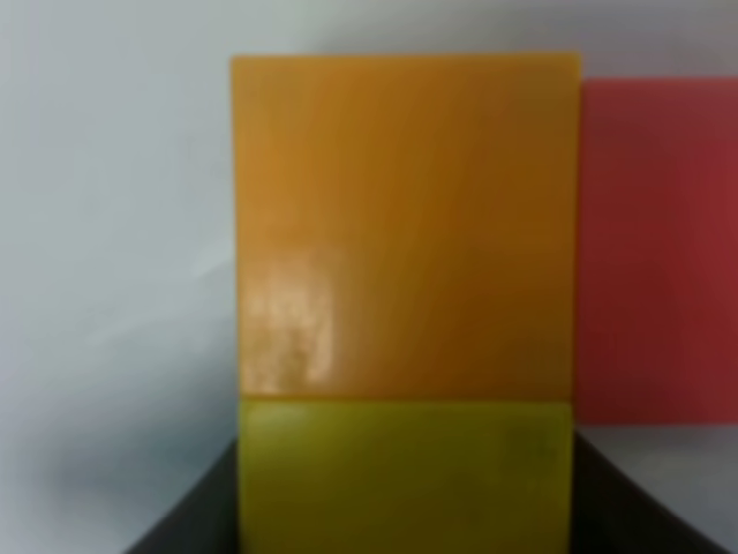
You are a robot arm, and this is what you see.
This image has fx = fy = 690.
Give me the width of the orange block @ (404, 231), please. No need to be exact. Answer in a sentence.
That'd be about 45 millimetres.

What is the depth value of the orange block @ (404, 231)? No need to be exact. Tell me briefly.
93 millimetres.

